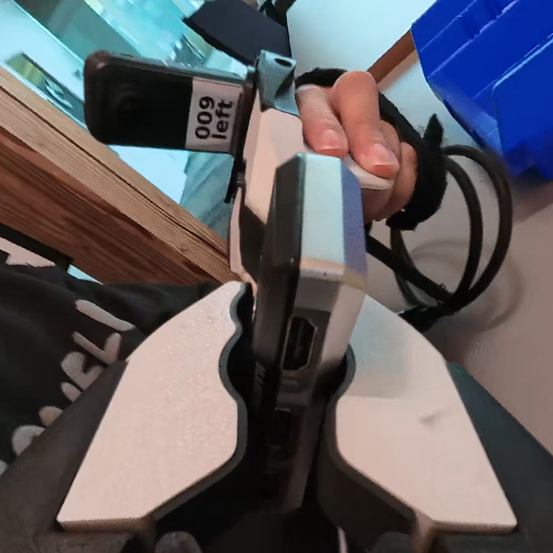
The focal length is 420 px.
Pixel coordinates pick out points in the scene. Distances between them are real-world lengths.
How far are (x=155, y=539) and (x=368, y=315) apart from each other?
71mm

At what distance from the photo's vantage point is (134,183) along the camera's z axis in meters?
0.89

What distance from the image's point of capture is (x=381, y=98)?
0.23 metres

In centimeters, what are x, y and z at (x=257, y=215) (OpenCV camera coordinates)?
(-0.6, -1.9, 14.5)

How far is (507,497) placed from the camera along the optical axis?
0.06m

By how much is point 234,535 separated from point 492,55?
0.50m

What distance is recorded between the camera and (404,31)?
677mm

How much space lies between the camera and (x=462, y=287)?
29.8 cm

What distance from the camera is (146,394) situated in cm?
8.4

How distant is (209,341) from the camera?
0.10 m

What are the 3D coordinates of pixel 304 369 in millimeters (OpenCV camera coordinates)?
(6, 20, 86)

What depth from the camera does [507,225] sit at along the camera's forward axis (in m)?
0.29

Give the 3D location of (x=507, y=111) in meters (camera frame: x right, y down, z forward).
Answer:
(0.153, -0.107, 0.289)

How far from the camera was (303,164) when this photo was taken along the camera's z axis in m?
0.09
